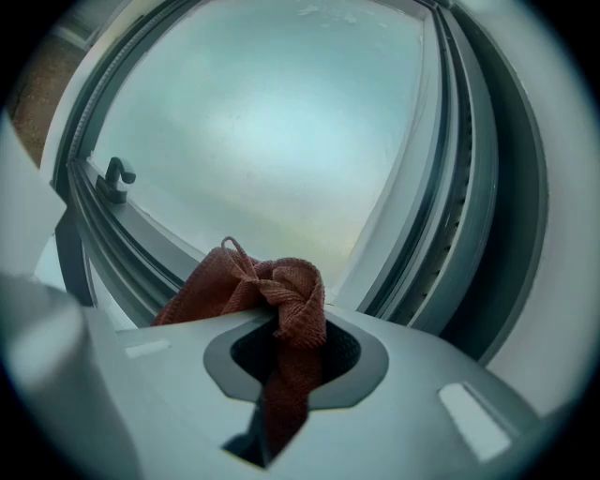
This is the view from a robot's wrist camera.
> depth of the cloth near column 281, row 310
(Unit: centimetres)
7.3 cm
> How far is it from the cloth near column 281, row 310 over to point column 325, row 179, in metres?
0.117 m
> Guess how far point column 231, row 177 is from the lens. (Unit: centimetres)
13.4 cm
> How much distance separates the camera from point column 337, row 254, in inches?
5.5 in
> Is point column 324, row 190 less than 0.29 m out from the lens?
yes
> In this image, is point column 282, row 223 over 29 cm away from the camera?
no
